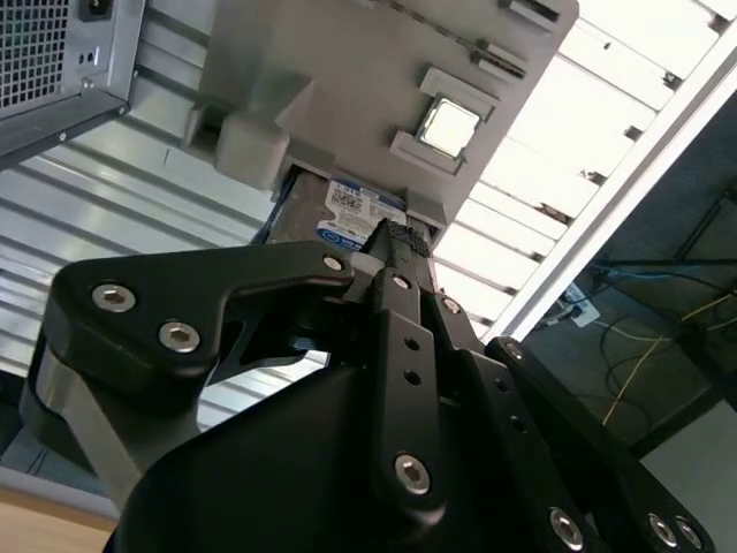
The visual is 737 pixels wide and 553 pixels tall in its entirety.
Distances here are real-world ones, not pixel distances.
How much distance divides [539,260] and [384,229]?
27.6 cm

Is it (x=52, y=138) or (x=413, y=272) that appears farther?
(x=52, y=138)

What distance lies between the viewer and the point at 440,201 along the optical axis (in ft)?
1.20

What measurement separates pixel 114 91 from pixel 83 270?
1.026ft

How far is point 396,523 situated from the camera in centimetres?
6.1

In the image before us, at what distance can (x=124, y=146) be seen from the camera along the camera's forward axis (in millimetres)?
360

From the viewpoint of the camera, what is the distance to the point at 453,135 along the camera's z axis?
0.33 m

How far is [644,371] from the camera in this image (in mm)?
1533

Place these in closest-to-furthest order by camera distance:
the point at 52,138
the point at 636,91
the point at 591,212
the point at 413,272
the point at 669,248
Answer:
the point at 413,272 → the point at 52,138 → the point at 636,91 → the point at 591,212 → the point at 669,248

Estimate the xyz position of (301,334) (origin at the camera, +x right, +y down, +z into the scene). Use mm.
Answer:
(-16, 15, 112)

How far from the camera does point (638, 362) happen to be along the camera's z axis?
1.51 metres

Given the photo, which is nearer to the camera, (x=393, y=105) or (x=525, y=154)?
(x=393, y=105)

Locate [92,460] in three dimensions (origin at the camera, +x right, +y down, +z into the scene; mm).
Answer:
(-44, 30, 72)

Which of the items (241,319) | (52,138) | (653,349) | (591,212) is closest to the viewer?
(241,319)

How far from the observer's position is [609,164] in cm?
35.2

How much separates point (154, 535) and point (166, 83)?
352 millimetres

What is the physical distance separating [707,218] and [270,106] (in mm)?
1332

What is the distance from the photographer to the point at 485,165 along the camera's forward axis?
35.0 cm

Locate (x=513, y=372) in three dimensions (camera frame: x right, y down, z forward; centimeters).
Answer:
(3.7, 2.5, 11.5)

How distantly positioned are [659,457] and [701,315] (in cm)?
65.0

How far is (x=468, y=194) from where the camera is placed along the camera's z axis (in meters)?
0.36

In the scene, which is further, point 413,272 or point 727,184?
point 727,184

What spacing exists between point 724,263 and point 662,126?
0.99m
